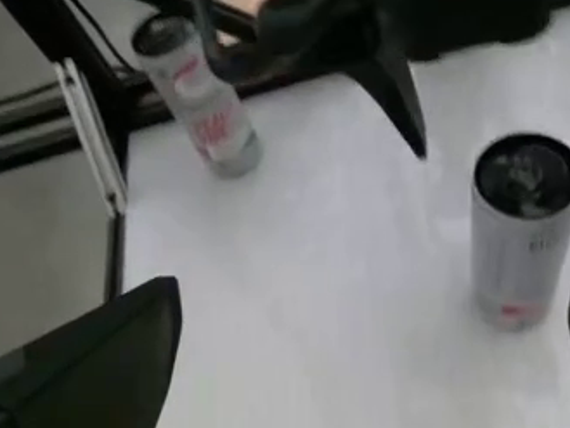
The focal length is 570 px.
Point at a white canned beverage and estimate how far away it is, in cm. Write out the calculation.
Position in the image: (529, 174)
Endpoints: (472, 223), (569, 239)
Size in pixels = sqrt((569 - 472)**2 + (239 - 223)**2) = 98 px
Physical size ~ 5.1 cm
Depth = focal length * physical size / size in pixels = 570 * 5.1 / 98 = 29.7 cm
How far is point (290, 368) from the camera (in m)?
0.431
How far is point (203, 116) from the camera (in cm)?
47.5
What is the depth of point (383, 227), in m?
0.478
